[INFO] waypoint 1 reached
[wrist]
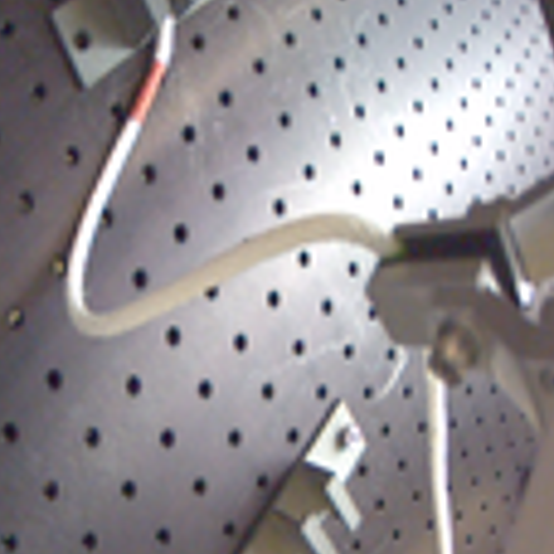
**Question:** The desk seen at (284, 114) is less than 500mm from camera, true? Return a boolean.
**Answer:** True

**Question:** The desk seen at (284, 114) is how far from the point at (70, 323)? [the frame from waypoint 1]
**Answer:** 134mm

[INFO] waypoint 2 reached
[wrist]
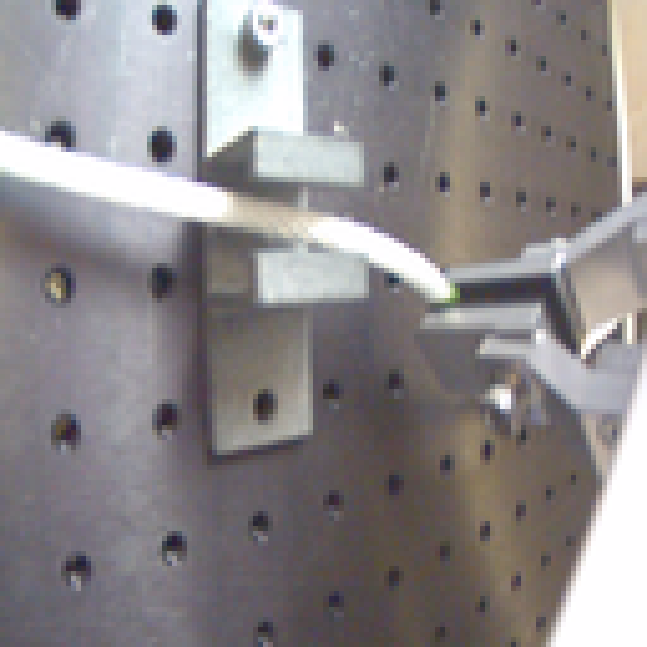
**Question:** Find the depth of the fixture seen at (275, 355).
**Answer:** 138mm

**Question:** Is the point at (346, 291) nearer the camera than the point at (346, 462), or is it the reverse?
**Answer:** The point at (346, 291)

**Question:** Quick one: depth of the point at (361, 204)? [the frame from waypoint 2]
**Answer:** 160mm

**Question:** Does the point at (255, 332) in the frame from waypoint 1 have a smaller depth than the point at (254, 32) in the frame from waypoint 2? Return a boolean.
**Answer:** False

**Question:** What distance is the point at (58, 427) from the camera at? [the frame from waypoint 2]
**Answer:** 122mm

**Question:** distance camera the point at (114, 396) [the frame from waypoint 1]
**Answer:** 210mm

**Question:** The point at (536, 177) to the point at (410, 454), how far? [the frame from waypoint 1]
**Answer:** 231mm

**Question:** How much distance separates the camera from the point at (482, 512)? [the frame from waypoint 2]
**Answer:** 200mm

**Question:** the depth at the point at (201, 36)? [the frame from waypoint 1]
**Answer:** 234mm

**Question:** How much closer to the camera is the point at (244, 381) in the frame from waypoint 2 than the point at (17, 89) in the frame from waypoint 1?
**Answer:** 53mm

